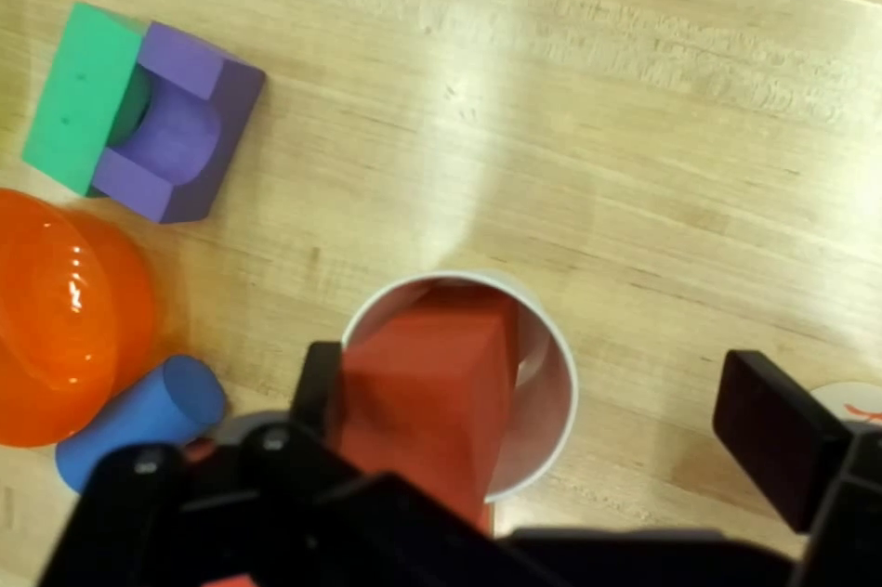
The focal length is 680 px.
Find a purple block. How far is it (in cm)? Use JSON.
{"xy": [159, 172], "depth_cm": 29.5}
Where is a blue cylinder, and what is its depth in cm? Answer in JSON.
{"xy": [167, 409], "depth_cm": 30.5}
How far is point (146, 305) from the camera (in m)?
0.327
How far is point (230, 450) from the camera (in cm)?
11.8
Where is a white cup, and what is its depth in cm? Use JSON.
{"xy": [555, 423], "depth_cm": 22.7}
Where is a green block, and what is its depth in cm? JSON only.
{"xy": [93, 104], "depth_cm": 29.1}
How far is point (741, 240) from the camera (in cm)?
27.6
